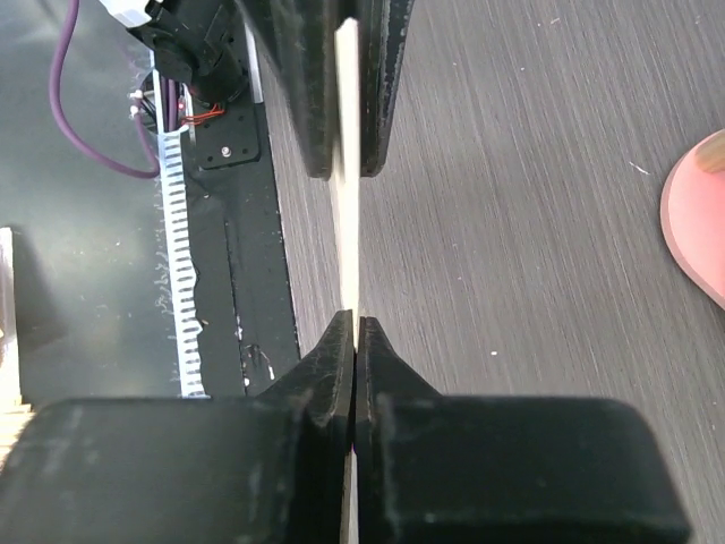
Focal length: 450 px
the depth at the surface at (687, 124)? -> 0.449 m
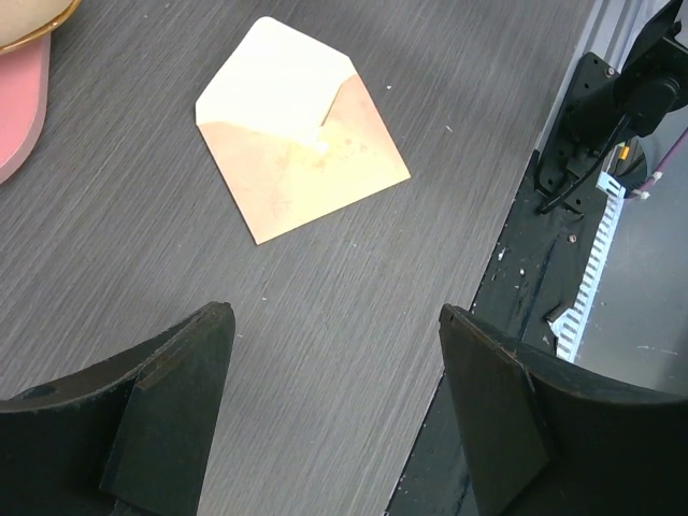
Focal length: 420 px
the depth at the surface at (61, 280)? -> 0.302 m
